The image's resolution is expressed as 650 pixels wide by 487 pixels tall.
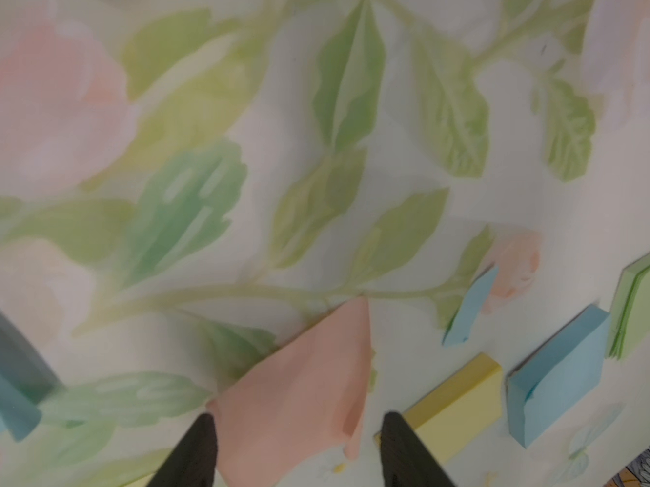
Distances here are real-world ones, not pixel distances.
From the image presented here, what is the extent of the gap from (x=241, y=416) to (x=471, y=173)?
12.6 centimetres

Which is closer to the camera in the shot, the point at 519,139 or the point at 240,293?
the point at 240,293

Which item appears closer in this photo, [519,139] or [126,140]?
[126,140]

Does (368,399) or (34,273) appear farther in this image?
(368,399)

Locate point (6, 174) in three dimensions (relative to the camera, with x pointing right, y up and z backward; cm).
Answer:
(-7.1, 1.4, -6.7)

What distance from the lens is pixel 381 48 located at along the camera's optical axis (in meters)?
0.097

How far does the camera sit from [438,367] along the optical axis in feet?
0.583

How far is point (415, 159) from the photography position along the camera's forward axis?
0.118m

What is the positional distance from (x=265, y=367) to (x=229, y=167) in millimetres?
72

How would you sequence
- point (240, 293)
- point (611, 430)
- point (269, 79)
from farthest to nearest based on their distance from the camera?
point (611, 430), point (240, 293), point (269, 79)

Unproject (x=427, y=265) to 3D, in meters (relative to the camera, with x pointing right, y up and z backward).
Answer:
(0.042, -0.009, -0.142)

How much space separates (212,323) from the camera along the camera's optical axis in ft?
0.347

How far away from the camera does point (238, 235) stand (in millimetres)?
98

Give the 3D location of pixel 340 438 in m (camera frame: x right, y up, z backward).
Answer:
(0.007, -0.088, -0.161)

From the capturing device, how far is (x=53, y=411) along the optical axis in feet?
0.303

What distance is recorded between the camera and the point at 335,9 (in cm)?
8.6

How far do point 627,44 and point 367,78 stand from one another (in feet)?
0.415

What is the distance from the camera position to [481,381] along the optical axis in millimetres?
184

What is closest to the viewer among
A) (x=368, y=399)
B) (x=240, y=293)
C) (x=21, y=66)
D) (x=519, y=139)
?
(x=21, y=66)

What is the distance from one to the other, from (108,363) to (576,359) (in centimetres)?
26.2

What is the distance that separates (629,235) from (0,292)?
0.301m

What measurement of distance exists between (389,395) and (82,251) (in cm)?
14.5

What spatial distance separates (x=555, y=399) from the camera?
237mm
